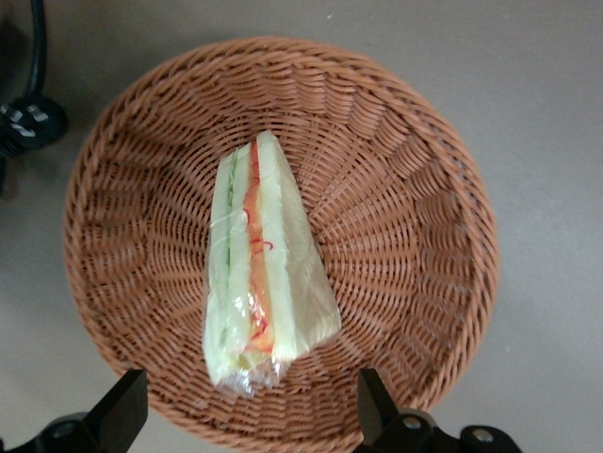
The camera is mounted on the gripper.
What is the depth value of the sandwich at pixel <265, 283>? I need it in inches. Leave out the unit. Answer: 8.2
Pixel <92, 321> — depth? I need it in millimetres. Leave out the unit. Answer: 242
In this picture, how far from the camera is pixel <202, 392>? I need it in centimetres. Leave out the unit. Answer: 27.4
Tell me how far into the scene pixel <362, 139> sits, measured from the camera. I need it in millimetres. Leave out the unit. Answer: 244
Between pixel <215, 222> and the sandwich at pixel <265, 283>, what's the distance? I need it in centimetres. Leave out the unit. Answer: 5.5
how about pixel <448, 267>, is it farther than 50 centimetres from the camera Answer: nope
